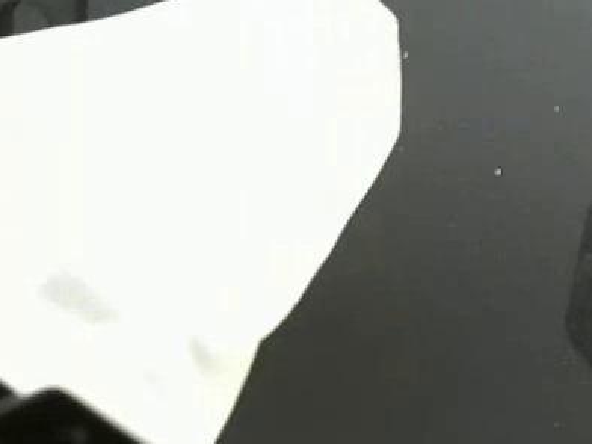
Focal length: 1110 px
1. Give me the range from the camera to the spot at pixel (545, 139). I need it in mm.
~435 mm
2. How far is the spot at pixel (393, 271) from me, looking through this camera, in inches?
~17.5 in
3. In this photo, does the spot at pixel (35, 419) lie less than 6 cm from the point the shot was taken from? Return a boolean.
false
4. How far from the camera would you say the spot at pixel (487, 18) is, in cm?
~42.0 cm
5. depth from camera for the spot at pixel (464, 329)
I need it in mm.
~453 mm
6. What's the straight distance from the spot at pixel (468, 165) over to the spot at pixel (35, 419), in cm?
~35.3 cm
